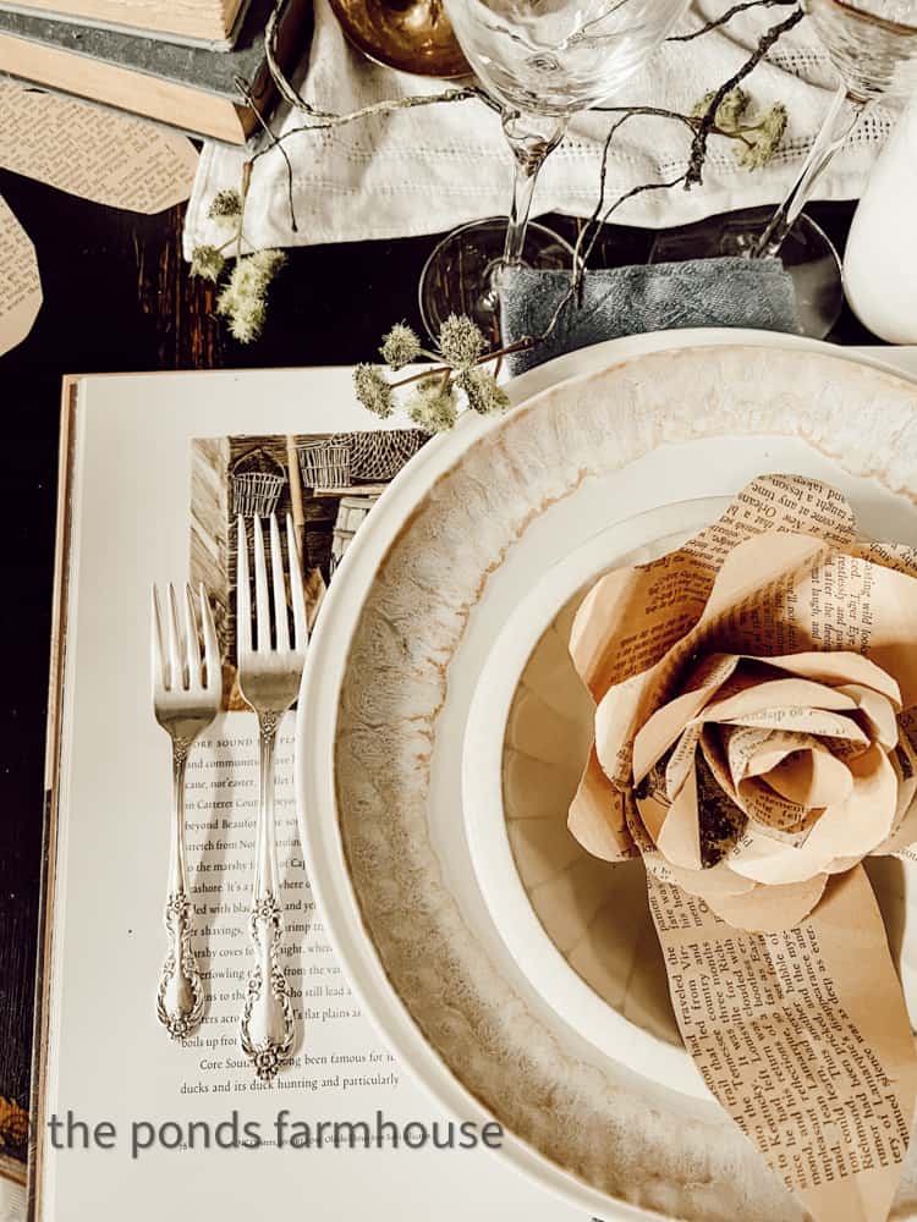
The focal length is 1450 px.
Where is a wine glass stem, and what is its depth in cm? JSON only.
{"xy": [812, 169], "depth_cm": 51.3}
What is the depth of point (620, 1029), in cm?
42.7
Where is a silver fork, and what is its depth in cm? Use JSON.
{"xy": [270, 705], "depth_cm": 50.9}
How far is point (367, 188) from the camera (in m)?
0.559
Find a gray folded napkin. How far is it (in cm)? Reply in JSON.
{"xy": [644, 302], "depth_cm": 50.7}
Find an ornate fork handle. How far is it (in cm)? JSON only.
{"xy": [265, 932], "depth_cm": 49.5}
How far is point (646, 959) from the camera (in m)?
0.438
